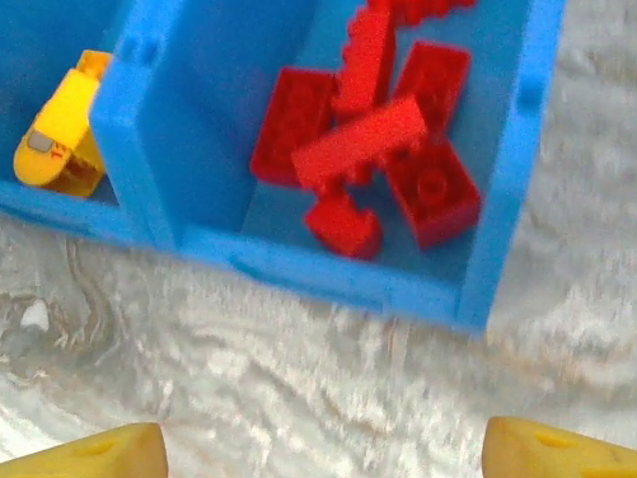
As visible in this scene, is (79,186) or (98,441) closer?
(98,441)

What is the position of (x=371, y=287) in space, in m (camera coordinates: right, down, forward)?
(0.022, 0.020, 0.205)

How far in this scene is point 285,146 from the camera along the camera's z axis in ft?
0.891

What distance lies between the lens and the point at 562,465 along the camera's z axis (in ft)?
0.227

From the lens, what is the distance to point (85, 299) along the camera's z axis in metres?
0.302

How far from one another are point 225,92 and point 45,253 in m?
0.172

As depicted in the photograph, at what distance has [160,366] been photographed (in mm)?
277

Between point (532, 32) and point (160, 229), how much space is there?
167mm

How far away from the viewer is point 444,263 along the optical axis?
252mm

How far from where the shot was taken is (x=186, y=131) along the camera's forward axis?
22.0 cm

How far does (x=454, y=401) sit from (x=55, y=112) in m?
0.251

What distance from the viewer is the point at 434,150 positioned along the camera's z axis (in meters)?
0.229

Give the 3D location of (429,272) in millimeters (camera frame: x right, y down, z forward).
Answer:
(56, 17, 252)

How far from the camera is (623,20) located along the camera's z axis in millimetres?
274

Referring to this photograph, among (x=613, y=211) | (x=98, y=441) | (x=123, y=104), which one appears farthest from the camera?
(x=613, y=211)

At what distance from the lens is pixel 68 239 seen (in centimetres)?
31.8

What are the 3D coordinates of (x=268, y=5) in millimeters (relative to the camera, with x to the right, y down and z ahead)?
(-26, -123, 266)

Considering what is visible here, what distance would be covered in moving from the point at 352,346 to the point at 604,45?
21.3cm

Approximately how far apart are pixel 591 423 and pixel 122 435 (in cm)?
21.4

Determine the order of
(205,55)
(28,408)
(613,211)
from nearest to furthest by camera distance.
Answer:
1. (205,55)
2. (613,211)
3. (28,408)

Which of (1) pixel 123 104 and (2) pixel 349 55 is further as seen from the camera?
(2) pixel 349 55

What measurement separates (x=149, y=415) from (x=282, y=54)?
0.715 feet

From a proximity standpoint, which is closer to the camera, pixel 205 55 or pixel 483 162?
pixel 205 55
